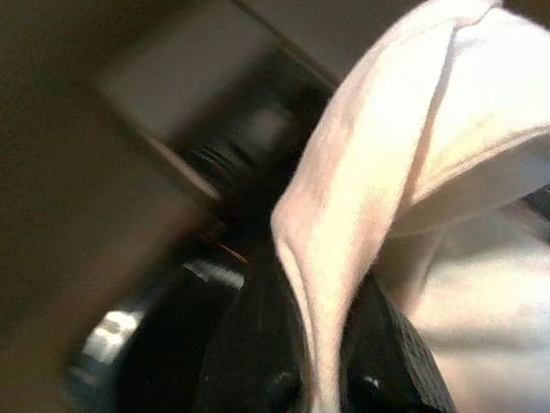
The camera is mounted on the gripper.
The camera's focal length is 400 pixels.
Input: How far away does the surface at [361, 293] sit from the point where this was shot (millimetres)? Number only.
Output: 65
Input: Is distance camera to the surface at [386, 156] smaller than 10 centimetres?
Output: Yes
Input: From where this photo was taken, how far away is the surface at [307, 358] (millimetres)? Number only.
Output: 61
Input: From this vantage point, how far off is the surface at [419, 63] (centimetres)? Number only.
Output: 7
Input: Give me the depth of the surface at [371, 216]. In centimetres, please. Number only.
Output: 6
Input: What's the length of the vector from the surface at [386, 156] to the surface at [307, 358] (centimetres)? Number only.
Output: 4
